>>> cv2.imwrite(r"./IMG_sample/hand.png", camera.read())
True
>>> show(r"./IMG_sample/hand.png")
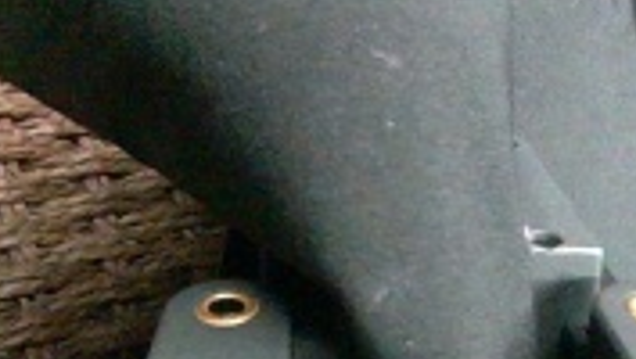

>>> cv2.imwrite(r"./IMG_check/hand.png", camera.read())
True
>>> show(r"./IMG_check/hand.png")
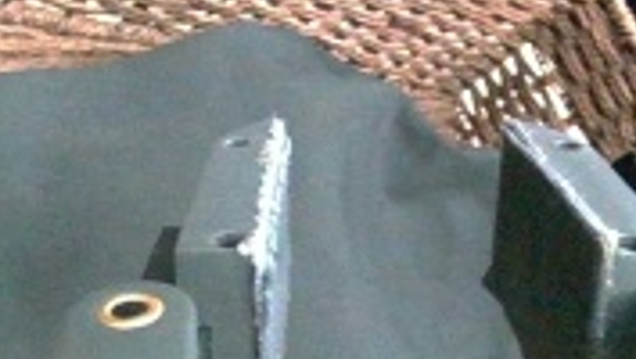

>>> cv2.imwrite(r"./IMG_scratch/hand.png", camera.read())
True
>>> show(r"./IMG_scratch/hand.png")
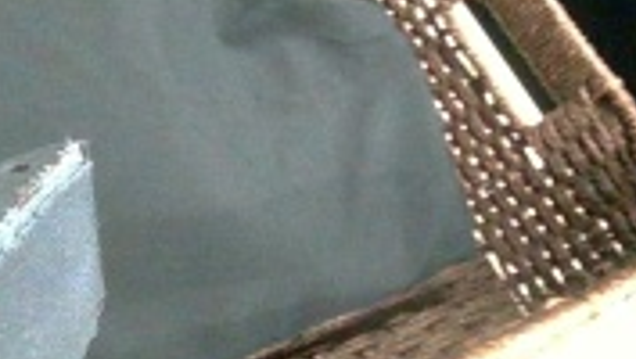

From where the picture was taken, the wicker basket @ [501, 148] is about 41 centimetres away.
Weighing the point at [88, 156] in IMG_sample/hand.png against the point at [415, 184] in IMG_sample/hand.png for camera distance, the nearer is the point at [415, 184] in IMG_sample/hand.png.
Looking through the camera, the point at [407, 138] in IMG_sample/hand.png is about 7 centimetres away.
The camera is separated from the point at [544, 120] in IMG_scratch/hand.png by 39 centimetres.
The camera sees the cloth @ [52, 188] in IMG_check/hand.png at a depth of 21 centimetres.
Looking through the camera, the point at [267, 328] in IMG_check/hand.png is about 8 centimetres away.
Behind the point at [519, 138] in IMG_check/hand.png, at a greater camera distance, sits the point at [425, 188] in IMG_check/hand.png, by 21 centimetres.
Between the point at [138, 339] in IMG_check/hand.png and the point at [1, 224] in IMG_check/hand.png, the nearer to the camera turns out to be the point at [138, 339] in IMG_check/hand.png.
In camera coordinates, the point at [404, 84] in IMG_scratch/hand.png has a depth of 37 centimetres.
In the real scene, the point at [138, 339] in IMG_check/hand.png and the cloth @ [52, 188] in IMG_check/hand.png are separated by 15 centimetres, point to point.
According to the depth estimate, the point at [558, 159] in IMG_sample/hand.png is 12 centimetres from the camera.
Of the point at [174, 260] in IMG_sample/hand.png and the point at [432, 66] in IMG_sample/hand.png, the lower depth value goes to the point at [432, 66] in IMG_sample/hand.png.
